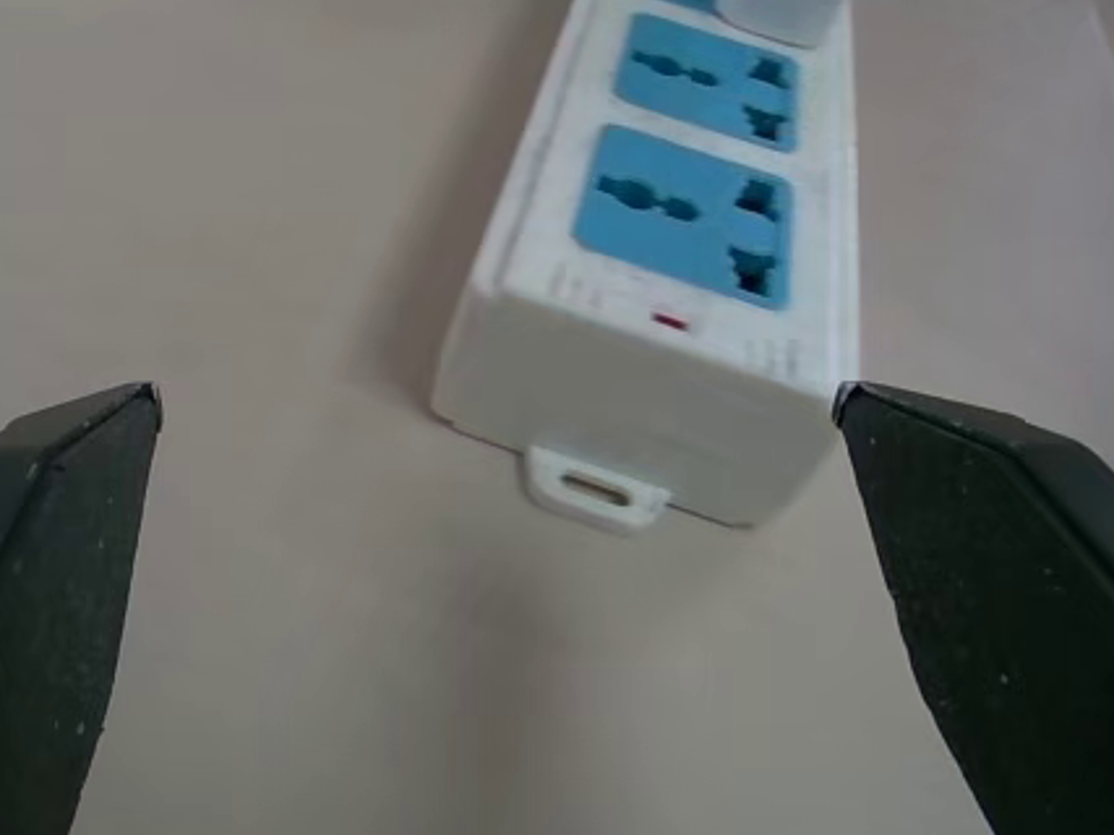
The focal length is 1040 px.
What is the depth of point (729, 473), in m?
0.158
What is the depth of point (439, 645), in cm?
15.2
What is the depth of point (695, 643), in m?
0.158
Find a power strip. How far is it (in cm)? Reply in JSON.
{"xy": [650, 337], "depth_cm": 14.5}
